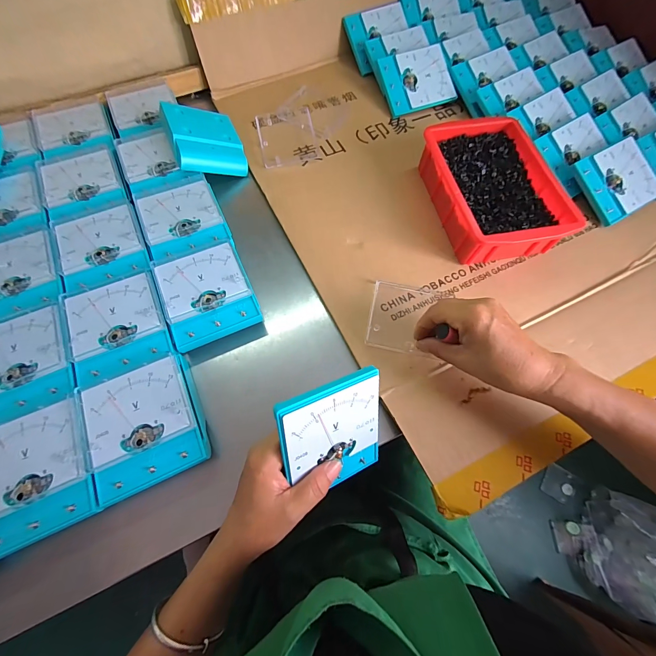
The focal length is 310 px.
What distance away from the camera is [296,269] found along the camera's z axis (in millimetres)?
415

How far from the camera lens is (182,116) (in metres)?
0.431

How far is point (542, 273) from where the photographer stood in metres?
0.414

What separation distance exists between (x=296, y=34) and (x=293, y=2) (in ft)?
0.125

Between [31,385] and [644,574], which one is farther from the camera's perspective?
[644,574]

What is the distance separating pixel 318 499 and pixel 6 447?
294mm

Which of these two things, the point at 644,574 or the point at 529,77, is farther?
the point at 644,574

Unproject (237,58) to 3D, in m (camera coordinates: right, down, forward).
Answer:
(-0.153, -0.449, 0.503)

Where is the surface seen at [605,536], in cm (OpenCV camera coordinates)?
(78.4, 58.8, 95.2)

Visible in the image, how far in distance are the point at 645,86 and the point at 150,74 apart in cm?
80.0

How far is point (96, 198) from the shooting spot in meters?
0.403

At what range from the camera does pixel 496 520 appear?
39.64 inches

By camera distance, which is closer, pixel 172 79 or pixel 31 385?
pixel 31 385

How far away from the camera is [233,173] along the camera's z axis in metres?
0.455

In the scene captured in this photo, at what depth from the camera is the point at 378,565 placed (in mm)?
350

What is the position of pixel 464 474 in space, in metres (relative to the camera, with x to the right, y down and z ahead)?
(0.130, 0.140, 0.314)

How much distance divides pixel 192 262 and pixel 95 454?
0.723 ft

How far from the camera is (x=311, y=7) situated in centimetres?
50.4

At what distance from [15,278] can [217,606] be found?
0.405 metres

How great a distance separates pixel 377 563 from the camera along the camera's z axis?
353 mm

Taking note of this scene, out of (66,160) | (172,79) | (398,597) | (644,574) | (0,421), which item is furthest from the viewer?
(644,574)

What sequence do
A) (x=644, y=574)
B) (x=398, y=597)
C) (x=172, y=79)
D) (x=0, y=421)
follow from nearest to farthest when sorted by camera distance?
1. (x=398, y=597)
2. (x=0, y=421)
3. (x=172, y=79)
4. (x=644, y=574)

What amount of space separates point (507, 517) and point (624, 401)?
967 millimetres
